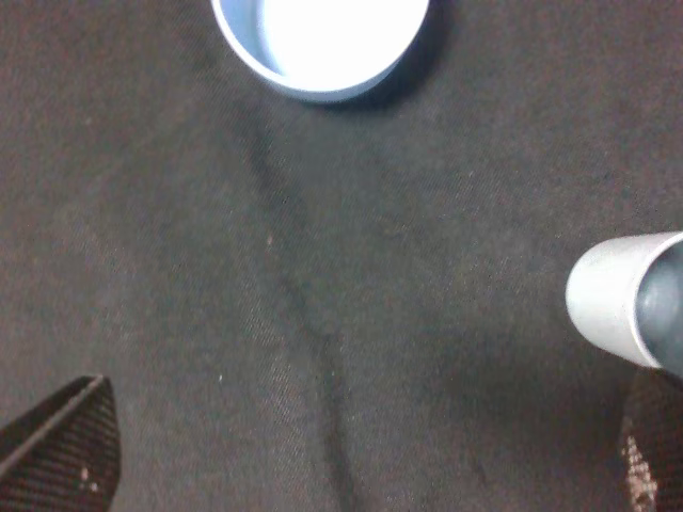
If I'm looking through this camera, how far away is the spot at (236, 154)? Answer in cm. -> 39.2 cm.
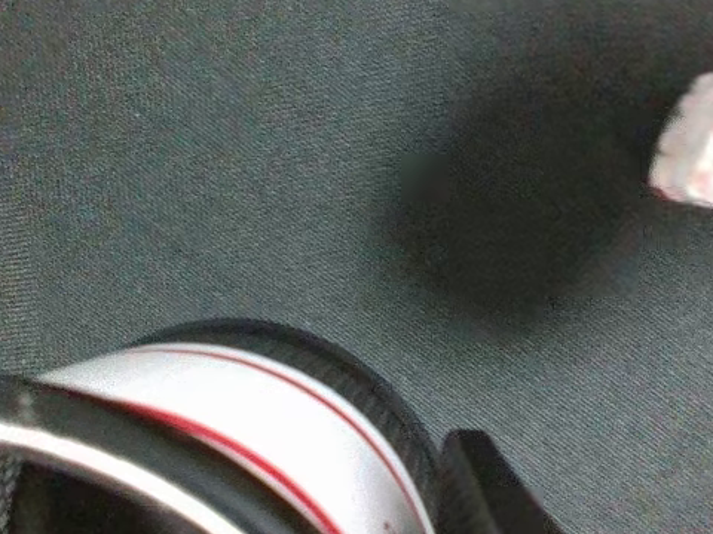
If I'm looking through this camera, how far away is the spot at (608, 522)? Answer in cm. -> 31.0 cm.
